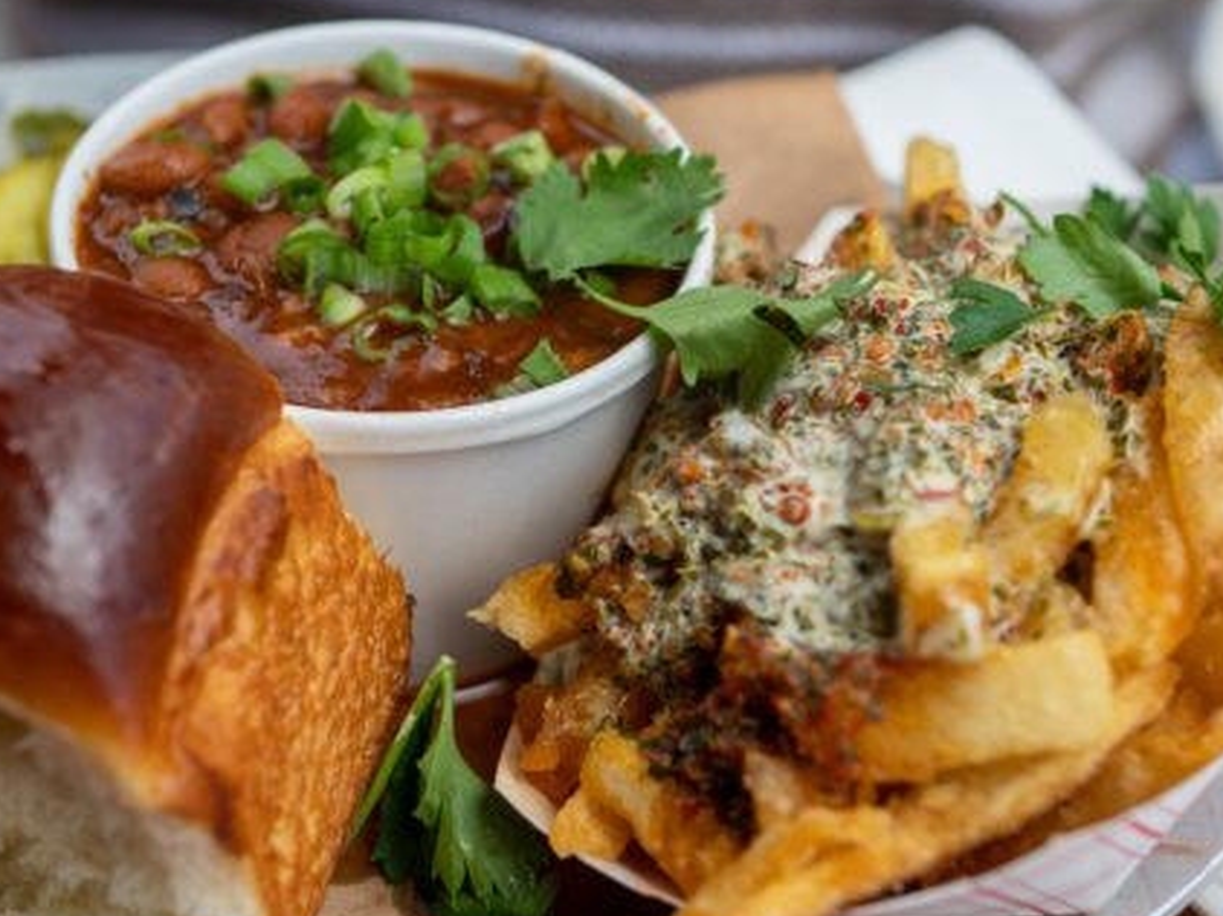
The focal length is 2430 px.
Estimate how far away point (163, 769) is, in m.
0.30
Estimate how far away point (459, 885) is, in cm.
33.2
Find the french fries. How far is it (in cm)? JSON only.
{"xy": [981, 613], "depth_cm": 30.4}
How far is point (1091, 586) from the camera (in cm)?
31.9
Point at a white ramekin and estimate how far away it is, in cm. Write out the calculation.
Location: (436, 453)
Edge pixels: (299, 24), (508, 659)
Size in pixels = √((508 − 299)² + (659 − 24)²) = 669 px
True size ≈ 10.2 cm
Distance from the camera = focal length × true size ÷ size in pixels = 2430 × 10.2 ÷ 669 = 37.0 cm
